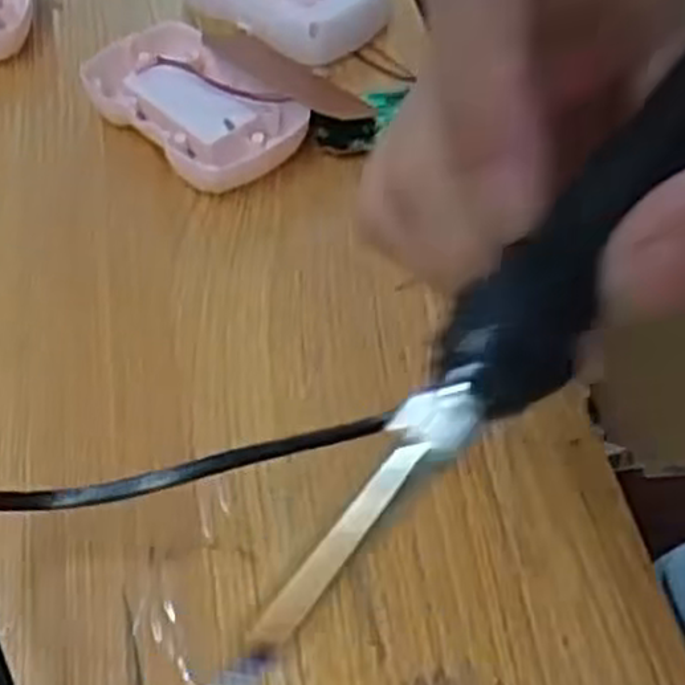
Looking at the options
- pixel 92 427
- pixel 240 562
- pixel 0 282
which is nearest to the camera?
pixel 240 562

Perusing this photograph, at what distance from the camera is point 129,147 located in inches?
14.52

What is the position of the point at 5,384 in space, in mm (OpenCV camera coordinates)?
(-108, 13, 295)

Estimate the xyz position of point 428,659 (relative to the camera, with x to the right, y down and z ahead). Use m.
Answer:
(0.021, 0.081, 0.249)

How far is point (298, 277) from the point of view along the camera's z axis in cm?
33.3

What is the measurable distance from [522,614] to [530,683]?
18 mm

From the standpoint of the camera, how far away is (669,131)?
0.575 feet

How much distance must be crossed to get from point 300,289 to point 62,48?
0.170 metres

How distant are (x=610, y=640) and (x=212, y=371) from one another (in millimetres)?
137

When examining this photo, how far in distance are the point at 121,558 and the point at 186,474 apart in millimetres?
34

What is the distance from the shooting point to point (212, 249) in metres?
0.340

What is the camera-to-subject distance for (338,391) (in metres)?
0.303

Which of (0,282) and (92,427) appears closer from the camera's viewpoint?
(92,427)

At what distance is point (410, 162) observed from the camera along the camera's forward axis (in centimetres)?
17.3

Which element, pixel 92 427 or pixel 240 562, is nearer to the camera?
pixel 240 562

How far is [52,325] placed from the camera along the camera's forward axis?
31.7cm

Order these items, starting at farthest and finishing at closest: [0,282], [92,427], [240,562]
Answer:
[0,282] > [92,427] > [240,562]

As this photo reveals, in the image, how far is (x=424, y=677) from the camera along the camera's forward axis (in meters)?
0.246

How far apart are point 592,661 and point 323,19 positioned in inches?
10.60

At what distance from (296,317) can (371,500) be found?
0.552ft

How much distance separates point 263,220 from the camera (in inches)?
13.73

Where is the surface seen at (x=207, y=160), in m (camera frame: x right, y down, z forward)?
(-0.051, -0.068, 0.354)
